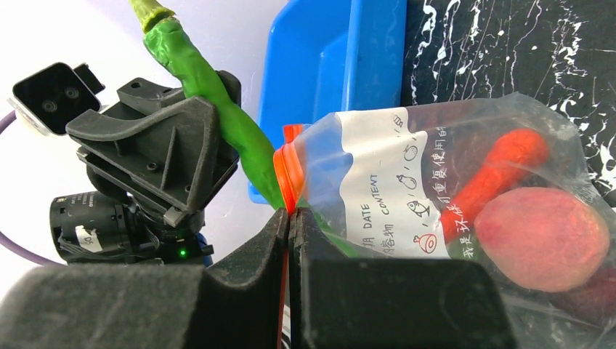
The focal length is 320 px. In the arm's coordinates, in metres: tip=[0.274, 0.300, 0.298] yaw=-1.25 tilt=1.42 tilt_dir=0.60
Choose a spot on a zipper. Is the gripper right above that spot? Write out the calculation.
Zipper: at (289, 171)
Spot straight below the gripper: (351, 222)
Offset right in the image ≈ 0.013 m (measured parallel to the ground, though from here the point appears left of the landing spot)
Offset up in the image ≈ 0.016 m
Image right, in the arm's axes = (cos(yaw), sin(yaw)) = (cos(-1.25), sin(-1.25)) = (0.315, -0.949)
Image up, in the arm's axes = (-sin(yaw), cos(yaw)) = (0.949, 0.315)
Move = offset right × image right + offset up × image up = 0.013 × (0.315, -0.949) + 0.016 × (0.949, 0.315) = (0.019, -0.007) m
New position = tip + move = (0.274, 0.300) + (0.019, -0.007) = (0.293, 0.293) m
Distance to move = √(0.019² + (-0.007)²) = 0.02025 m
Lined up (within 0.02 m)? 0.02025 ≥ 0.02, so no
